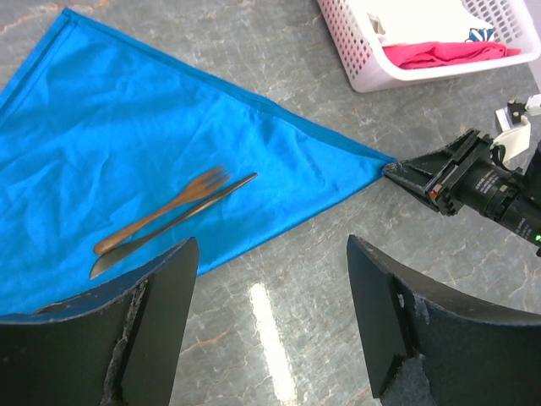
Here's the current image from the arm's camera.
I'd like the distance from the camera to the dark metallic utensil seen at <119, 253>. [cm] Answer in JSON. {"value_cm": 34}
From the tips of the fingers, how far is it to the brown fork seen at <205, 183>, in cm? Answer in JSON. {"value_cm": 25}
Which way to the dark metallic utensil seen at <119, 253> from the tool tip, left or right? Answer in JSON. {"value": "left"}
